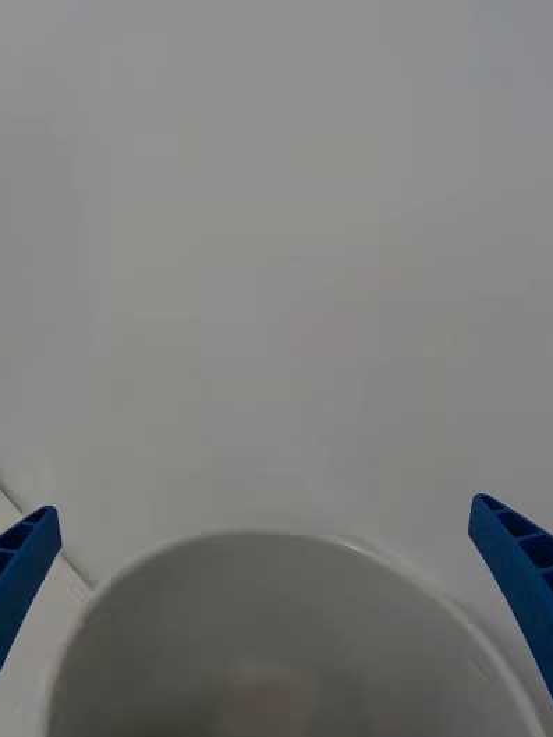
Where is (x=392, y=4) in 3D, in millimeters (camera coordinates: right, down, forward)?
(53, -167, 247)

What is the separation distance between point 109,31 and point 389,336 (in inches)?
11.76

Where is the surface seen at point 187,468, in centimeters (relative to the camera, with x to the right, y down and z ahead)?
(-6.6, 7.4, 40.2)

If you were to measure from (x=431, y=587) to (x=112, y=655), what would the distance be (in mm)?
163

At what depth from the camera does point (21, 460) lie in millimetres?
592

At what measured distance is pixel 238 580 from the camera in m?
0.31

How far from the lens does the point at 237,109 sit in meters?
0.31

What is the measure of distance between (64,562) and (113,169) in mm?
399

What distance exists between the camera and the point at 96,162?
1.351 feet

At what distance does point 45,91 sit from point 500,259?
396 mm

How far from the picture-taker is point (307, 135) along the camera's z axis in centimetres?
28.7

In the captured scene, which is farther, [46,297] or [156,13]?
[46,297]

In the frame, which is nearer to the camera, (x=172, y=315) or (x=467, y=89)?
(x=467, y=89)

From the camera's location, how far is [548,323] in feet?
0.75

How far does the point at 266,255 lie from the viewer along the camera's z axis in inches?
12.58

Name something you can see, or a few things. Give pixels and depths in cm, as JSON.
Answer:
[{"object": "gray bin", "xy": [280, 634], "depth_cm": 32.3}]

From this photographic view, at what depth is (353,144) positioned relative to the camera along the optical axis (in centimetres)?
27.1

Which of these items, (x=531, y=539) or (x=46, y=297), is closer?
(x=531, y=539)
